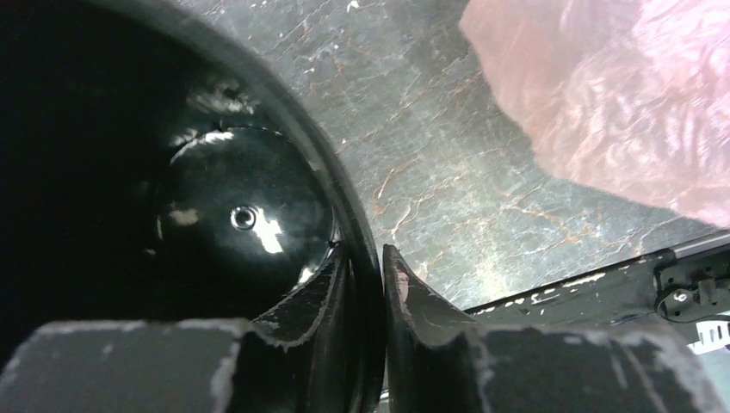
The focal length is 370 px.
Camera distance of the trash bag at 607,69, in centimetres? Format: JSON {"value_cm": 36.1}
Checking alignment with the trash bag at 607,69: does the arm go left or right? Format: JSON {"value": "right"}
